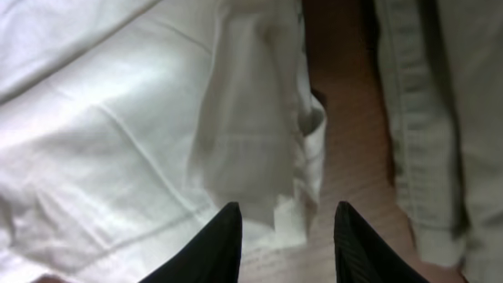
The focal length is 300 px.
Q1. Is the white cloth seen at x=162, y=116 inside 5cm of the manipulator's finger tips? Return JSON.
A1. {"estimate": false}

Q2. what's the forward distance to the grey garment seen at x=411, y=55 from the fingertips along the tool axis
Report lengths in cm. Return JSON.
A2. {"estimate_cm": 5.6}

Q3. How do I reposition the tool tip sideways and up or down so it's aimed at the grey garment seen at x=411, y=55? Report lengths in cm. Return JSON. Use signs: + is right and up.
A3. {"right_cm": 5.3, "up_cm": 4.3}

